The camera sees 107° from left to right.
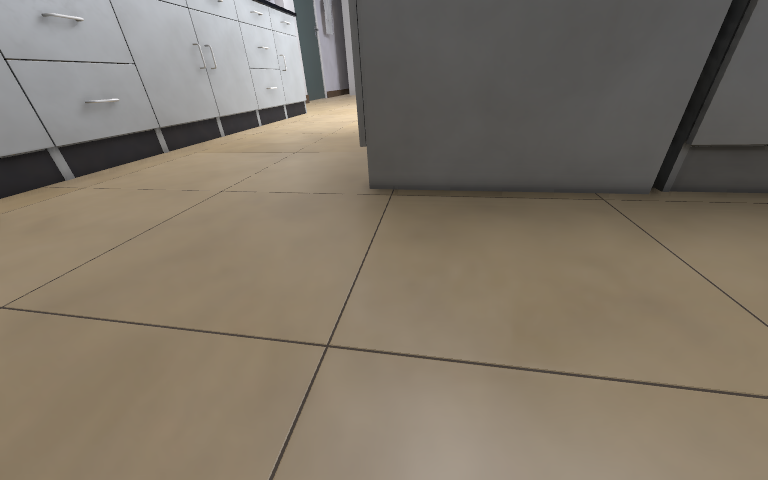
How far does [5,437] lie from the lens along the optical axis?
0.274 meters

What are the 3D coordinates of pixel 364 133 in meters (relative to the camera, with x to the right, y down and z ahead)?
(-0.052, -0.286, 0.775)

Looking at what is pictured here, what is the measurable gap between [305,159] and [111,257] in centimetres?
76.8

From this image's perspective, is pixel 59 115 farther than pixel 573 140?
Yes

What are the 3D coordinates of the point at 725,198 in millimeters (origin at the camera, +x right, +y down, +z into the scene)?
(809, -98, 683)

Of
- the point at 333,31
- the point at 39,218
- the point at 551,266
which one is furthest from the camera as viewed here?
the point at 333,31

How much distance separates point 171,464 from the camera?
0.248 metres

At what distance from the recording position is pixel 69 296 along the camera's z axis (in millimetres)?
459

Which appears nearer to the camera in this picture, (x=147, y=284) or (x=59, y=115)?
(x=147, y=284)

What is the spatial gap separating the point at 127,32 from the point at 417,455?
1.835m

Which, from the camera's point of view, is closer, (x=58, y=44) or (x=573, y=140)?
(x=573, y=140)

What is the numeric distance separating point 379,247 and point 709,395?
17.53 inches

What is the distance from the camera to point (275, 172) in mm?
1046

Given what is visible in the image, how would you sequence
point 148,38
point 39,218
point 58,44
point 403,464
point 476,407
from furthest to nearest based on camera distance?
point 148,38, point 58,44, point 39,218, point 476,407, point 403,464

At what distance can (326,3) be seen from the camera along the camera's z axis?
4886 mm

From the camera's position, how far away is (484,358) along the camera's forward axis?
327 millimetres

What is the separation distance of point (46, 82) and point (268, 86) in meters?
1.448

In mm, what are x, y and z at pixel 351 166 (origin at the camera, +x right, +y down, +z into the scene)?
(-121, -274, 1075)

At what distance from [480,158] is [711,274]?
47.9 cm

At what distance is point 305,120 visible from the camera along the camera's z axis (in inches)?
95.10

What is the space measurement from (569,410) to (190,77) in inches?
80.37

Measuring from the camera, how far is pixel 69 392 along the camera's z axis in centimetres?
31.2

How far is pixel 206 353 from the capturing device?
35.0 cm
